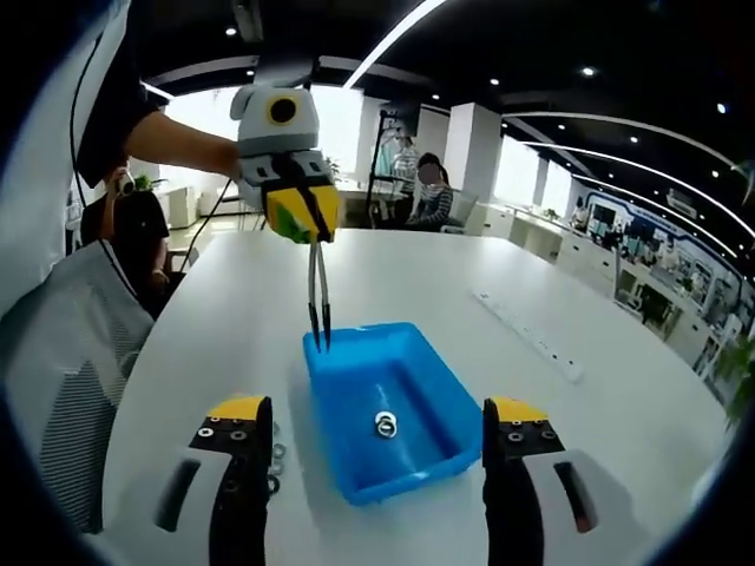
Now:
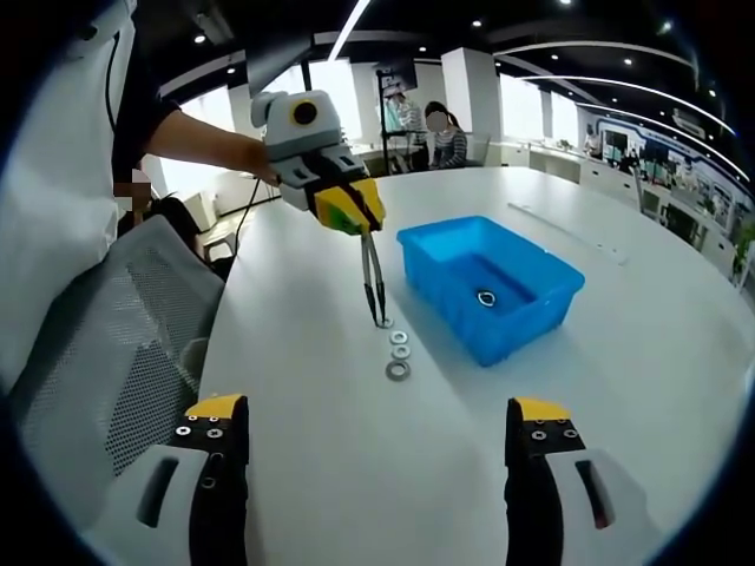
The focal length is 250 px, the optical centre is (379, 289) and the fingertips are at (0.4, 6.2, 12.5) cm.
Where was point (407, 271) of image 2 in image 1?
[311, 372]
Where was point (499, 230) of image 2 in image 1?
[426, 347]
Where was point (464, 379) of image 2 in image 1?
[328, 511]
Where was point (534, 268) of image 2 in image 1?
[450, 404]
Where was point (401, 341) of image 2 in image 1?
[279, 454]
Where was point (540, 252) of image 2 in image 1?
[461, 391]
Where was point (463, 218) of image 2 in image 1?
[390, 324]
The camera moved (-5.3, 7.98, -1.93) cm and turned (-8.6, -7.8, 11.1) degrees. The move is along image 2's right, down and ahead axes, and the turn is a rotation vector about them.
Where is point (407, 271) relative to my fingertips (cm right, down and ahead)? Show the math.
In image 1: (311, 372)
Lens distortion: too large to triangulate
Estimated depth ~ 28.0 cm
Right of the camera = (x - centre x) * depth / focal length = (407 - 379) * 28.0 / 250 = 3.1 cm
Down from the camera = (y - centre y) * depth / focal length = (271 - 289) * 28.0 / 250 = -2.0 cm
From the fingertips = (right, down, depth) - fingertips = (3.1, -2.0, 28.0) - (0.4, 6.2, 12.5) = (2.7, -8.2, 15.5) cm
Between the fingers? no
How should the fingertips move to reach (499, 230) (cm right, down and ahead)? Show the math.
In image 1: (426, 347)
Lens distortion: too large to triangulate
Estimated depth ~ 26.7 cm
Right of the camera ~ 14.3 cm
Down from the camera ~ -7.0 cm
From the fingertips = (right, down, depth) - fingertips = (14.3, -7.0, 26.7) - (0.4, 6.2, 12.5) = (13.9, -13.2, 14.2) cm
Between the fingers? no
